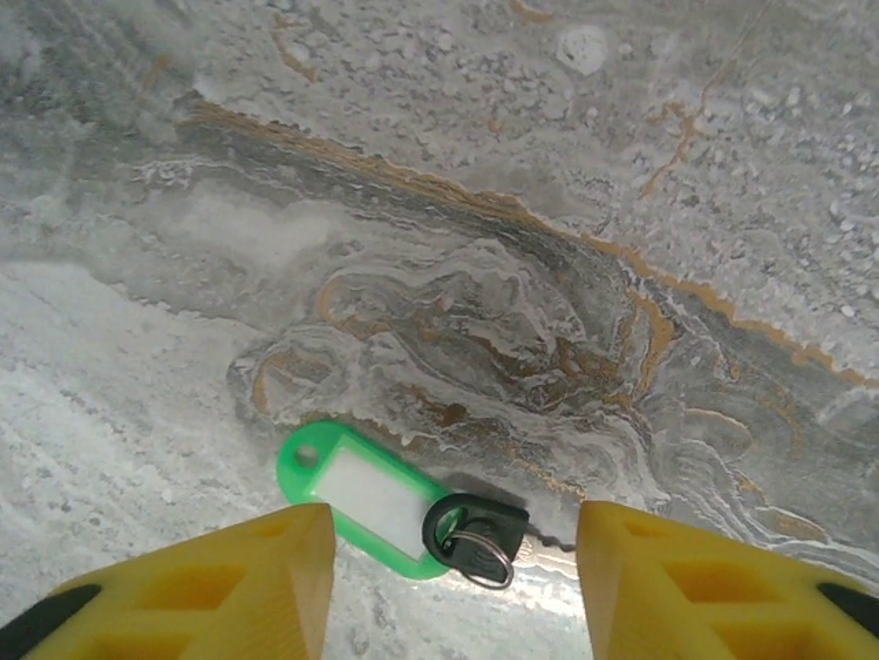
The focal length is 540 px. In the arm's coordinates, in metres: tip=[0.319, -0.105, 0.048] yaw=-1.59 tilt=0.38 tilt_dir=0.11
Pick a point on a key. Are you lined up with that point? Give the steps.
Key: pixel (368, 495)
Spot straight below the gripper: (461, 472)
Offset right in the image ≈ -0.021 m
Offset up in the image ≈ -0.005 m
Image right, in the arm's axes = (cos(yaw), sin(yaw)) = (cos(-1.59), sin(-1.59)) = (-0.019, -1.000)
Image up, in the arm's axes = (-sin(yaw), cos(yaw)) = (1.000, -0.019)
Move = offset right · image right + offset up · image up = -0.021 · (-0.019, -1.000) + (-0.005) · (1.000, -0.019) = (-0.005, 0.021) m
New position = tip + move = (0.319, -0.105) + (-0.005, 0.021) = (0.314, -0.084) m
Length of the move = √((-0.005)² + 0.021²) = 0.022 m
Lined up (within 0.02 m)? 0.022 ≥ 0.02, so no
